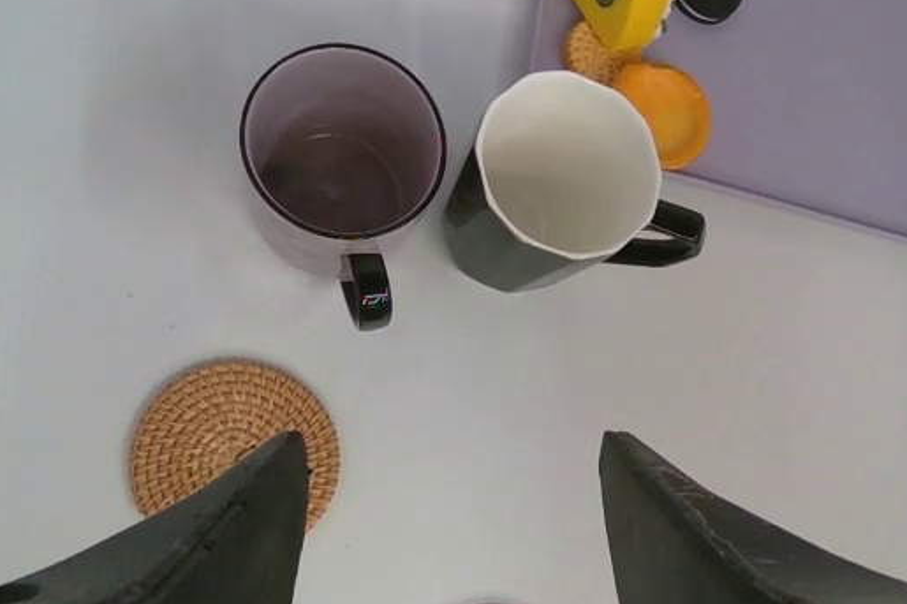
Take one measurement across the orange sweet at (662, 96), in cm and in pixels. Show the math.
Actual size: about 6.3 cm
Edge pixels: (642, 62), (699, 155)
Size in the image = sqrt((699 - 642)^2 + (155 - 62)^2) = 109 px
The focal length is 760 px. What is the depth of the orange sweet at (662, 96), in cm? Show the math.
Depth = focal length * actual size / size in the image = 760 * 6.3 / 109 = 43.9 cm
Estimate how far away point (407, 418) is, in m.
0.402
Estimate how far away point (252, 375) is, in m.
0.383
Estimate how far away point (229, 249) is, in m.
0.393
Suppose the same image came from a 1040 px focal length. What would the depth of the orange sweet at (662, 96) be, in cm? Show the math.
Depth = focal length * actual size / size in the image = 1040 * 6.3 / 109 = 60.1 cm
